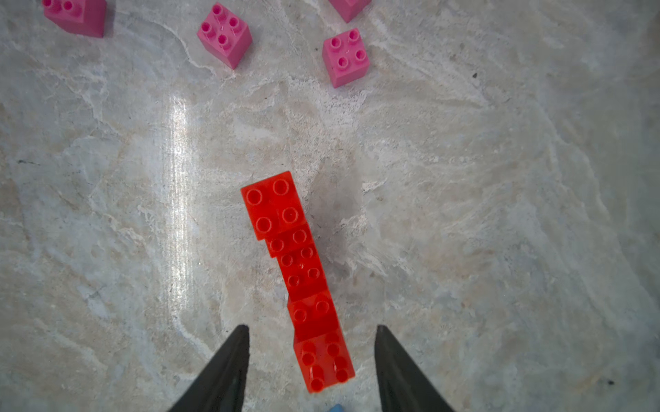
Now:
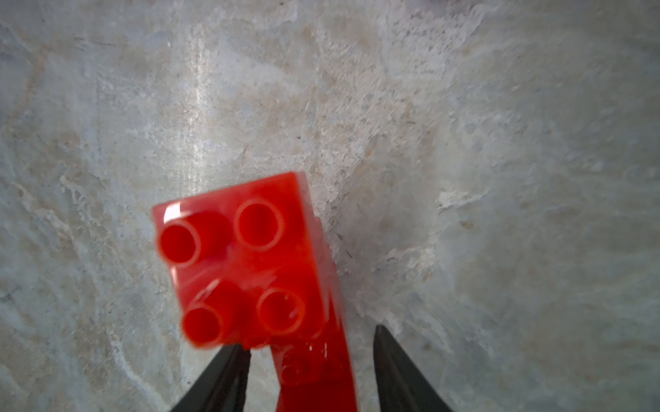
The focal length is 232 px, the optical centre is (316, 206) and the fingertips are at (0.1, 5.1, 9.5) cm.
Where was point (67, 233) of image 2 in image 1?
[141, 241]
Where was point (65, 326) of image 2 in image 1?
[138, 307]
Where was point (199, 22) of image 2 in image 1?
[222, 111]
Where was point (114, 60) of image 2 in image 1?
[173, 134]
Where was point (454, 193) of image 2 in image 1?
[369, 182]
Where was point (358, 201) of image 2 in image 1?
[319, 194]
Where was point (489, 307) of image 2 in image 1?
[401, 244]
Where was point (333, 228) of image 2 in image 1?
[307, 211]
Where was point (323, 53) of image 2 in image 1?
[290, 120]
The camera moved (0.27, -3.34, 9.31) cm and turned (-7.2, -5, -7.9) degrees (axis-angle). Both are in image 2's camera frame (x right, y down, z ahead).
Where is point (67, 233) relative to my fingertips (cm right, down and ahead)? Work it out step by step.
In image 1: (141, 241)
Lens distortion: small
With the camera's turn undone = (141, 241) rotated by (7.2, 5, 7.9) degrees = (171, 189)
Parallax in x = 171 - 67 = 104 px
Pixels from centre = 171 - 316 = -145 px
Depth = (focal length * move right - pixels from centre * move ahead) / parallax = (232 * 0.27 - (-145) * 9.31) / 104 = (62.64 - (-1349.95)) / 104 = 1412.59 / 104 = 13.6 cm
Right of the camera = (x - centre x) * depth / focal length = (67 - 316) * 13.6 / 232 = -14.6 cm
Down from the camera = (y - centre y) * depth / focal length = (233 - 206) * 13.6 / 232 = 1.6 cm
From the fingertips = (right, down, depth) - fingertips = (-14.6, 1.6, 13.6) - (0.1, 5.1, 9.5) = (-14.7, -3.5, 4.1) cm
If I closed now, would that point be between the fingertips? no
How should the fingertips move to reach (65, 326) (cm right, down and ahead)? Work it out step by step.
In image 1: (138, 307)
Lens distortion: small
With the camera's turn undone = (138, 307) rotated by (7.2, 5, 7.9) degrees = (165, 248)
Parallax in x = 165 - 65 = 100 px
Pixels from centre = 165 - 316 = -151 px
Depth = (focal length * move right - pixels from centre * move ahead) / parallax = (232 * 0.27 - (-151) * 9.31) / 100 = (62.64 - (-1405.81)) / 100 = 1468.45 / 100 = 14.7 cm
Right of the camera ~ -16.0 cm
Down from the camera ~ 7.2 cm
From the fingertips = (right, down, depth) - fingertips = (-16.0, 7.2, 14.7) - (0.1, 5.1, 9.5) = (-16.1, 2.1, 5.2) cm
If I closed now, would that point be between the fingertips? no
